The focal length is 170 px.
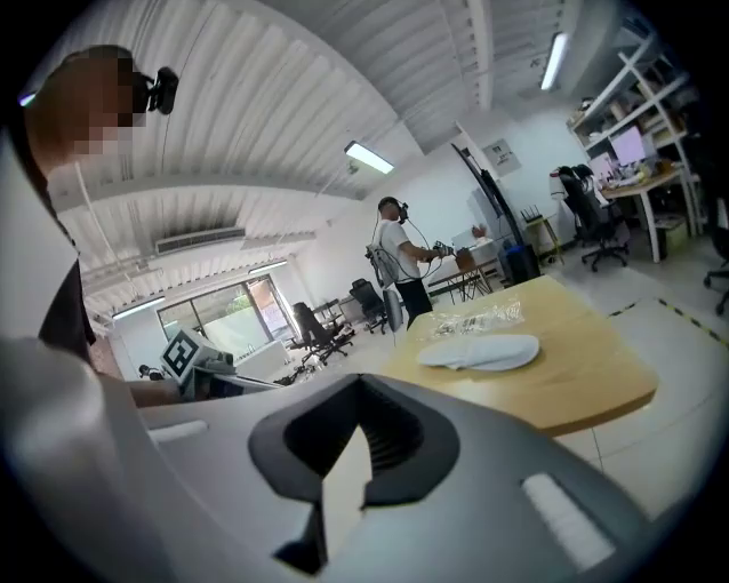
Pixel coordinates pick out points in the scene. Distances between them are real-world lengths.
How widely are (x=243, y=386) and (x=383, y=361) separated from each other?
2.210 meters

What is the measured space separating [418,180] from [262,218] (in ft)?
10.838

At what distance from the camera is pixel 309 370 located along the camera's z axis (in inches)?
116.54

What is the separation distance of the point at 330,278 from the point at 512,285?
448.7 cm

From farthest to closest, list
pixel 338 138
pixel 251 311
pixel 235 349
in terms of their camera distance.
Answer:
pixel 251 311 > pixel 235 349 > pixel 338 138

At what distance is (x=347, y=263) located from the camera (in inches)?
185.66

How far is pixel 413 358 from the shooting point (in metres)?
0.524

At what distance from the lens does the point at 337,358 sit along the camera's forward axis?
300.5 cm

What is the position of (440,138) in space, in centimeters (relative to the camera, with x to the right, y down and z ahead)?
(144.4, -288.2, 247.4)

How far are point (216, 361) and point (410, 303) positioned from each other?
155.0 centimetres

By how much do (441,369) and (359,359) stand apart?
7.797 ft

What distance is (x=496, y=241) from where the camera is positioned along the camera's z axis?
2166mm

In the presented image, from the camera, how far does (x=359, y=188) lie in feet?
12.166

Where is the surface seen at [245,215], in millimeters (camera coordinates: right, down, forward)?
(-2177, -1388, 2630)

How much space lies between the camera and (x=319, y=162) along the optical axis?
7.579 feet

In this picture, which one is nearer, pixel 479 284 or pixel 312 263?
pixel 479 284

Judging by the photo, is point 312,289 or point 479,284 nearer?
point 479,284

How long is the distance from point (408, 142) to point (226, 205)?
128.78 inches

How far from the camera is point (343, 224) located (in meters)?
4.477

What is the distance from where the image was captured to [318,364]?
307.7cm

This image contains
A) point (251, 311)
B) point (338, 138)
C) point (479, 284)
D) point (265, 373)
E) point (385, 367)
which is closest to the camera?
point (385, 367)

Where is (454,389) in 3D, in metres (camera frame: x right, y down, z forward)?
(0.193, 0.210, 0.319)
